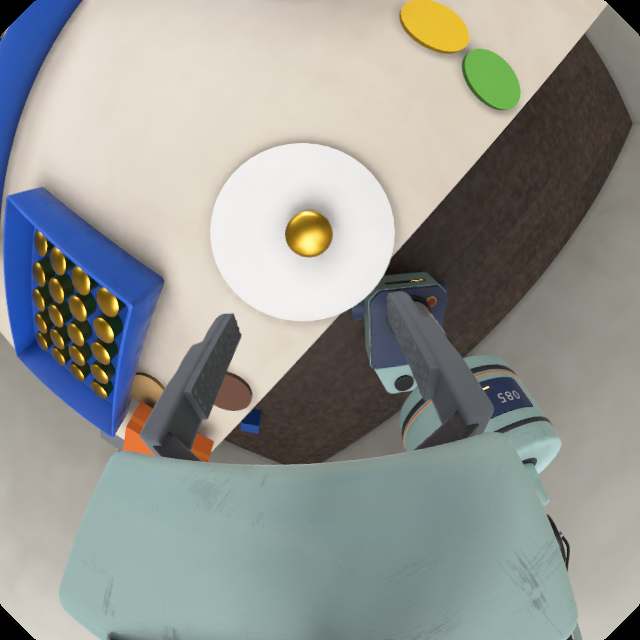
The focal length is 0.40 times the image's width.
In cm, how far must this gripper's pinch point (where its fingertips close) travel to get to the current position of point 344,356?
130.2

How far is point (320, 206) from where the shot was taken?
1.030 ft

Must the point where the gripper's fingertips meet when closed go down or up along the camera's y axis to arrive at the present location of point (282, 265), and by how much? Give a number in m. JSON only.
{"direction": "up", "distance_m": 0.074}

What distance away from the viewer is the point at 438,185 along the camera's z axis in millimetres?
308

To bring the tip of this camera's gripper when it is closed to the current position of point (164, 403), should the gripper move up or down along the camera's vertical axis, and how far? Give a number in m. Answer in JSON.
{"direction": "down", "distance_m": 0.031}

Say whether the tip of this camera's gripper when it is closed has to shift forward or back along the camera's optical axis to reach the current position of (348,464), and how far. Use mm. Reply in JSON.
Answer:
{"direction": "back", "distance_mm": 97}

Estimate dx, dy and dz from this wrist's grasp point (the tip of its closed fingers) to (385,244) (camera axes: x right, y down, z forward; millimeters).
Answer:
(96, -102, 205)

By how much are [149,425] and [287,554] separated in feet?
0.216

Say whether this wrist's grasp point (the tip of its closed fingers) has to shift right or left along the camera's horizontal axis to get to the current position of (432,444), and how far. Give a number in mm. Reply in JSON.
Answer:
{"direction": "right", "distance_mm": 33}

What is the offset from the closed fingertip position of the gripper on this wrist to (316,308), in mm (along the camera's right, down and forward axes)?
(0, -15, 254)

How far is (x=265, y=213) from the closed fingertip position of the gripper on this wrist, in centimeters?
23.9

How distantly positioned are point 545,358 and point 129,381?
1623 millimetres

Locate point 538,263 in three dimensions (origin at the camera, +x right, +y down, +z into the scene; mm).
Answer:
(1293, -334, 1116)

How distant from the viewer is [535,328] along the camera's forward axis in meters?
1.065

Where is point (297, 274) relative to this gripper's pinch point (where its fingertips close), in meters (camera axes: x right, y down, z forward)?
(-0.027, -0.062, 0.227)

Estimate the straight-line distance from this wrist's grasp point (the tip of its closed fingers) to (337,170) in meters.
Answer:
0.245

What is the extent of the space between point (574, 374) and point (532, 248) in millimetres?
731

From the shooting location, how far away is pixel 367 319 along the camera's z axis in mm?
1081

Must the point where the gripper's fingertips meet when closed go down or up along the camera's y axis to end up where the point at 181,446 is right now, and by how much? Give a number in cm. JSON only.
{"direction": "down", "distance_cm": 4.0}

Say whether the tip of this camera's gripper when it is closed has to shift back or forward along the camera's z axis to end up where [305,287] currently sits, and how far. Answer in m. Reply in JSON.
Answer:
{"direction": "forward", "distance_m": 0.237}
